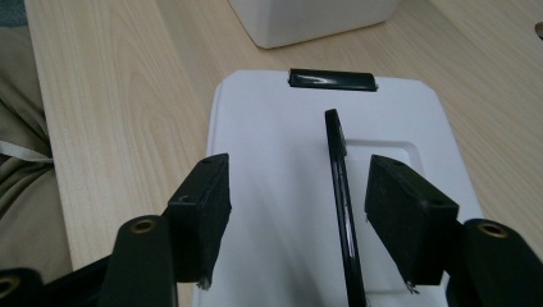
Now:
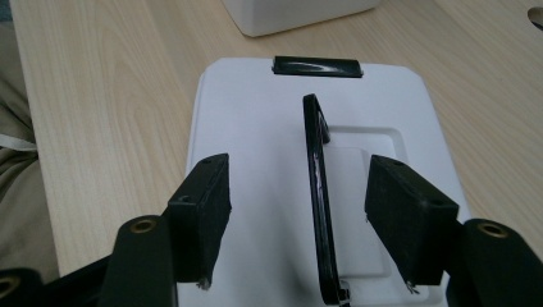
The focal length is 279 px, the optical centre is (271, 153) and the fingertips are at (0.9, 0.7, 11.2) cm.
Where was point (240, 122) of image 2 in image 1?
[257, 134]
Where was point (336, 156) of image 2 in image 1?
[354, 169]
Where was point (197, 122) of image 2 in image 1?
[215, 133]
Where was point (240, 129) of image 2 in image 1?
[257, 141]
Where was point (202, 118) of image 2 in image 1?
[220, 130]
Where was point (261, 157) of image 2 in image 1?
[279, 169]
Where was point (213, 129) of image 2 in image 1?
[230, 142]
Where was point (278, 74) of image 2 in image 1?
[294, 87]
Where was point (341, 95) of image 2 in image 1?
[357, 108]
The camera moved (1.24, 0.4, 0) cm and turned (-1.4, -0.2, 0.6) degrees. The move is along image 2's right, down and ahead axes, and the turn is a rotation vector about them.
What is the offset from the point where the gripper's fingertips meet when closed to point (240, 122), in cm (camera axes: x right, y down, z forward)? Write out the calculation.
Match in image 1: (257, 134)
Lens distortion: small
With the camera's turn undone = (257, 134) rotated by (1.4, 0.2, -0.6) degrees = (258, 127)
Disparity in x = 258 - 240 = 18 px
Pixels from centre = 258 - 271 = -13 px
Depth = (focal length × move right - pixels from centre × move ahead) / disparity = (279 × 1.24 - (-13) × 0) / 18 = (345.96 - 0) / 18 = 345.96 / 18 = 19.2 cm
Right of the camera = (x - centre x) × depth / focal length = (240 - 271) × 19.2 / 279 = -2.1 cm
Down from the camera = (y - centre y) × depth / focal length = (122 - 153) × 19.2 / 279 = -2.1 cm
Offset = (right, down, depth) - fingertips = (-2.1, -2.1, 19.2) - (0.9, 0.7, 11.2) = (-3.0, -2.8, 8.0) cm
Between the fingers? no
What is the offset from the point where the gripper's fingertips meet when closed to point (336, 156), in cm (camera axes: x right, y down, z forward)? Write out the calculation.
Match in image 1: (354, 169)
Lens distortion: small
With the camera's turn undone = (354, 169) rotated by (1.4, 0.2, -0.6) degrees = (355, 161)
Disparity in x = 355 - 336 = 19 px
Pixels from centre = 355 - 271 = 84 px
Depth = (focal length × move right - pixels from centre × move ahead) / disparity = (279 × 1.24 - 84 × 0) / 19 = (345.96 - 0) / 19 = 345.96 / 19 = 18.2 cm
Right of the camera = (x - centre x) × depth / focal length = (336 - 271) × 18.2 / 279 = 4.2 cm
Down from the camera = (y - centre y) × depth / focal length = (156 - 153) × 18.2 / 279 = 0.2 cm
Offset = (right, down, depth) - fingertips = (4.2, 0.2, 18.2) - (0.9, 0.7, 11.2) = (3.3, -0.5, 7.0) cm
Between the fingers? no
